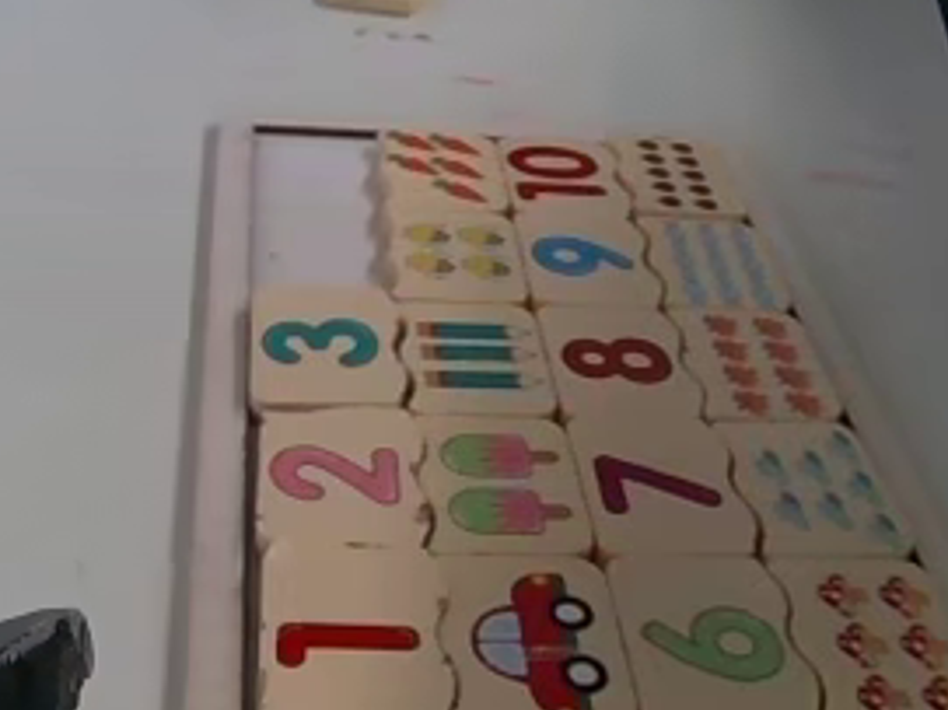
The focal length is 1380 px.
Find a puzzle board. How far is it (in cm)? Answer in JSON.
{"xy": [564, 526], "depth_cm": 22.9}
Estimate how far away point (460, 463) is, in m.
0.238
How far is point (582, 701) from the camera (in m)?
0.201
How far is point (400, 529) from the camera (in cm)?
22.3
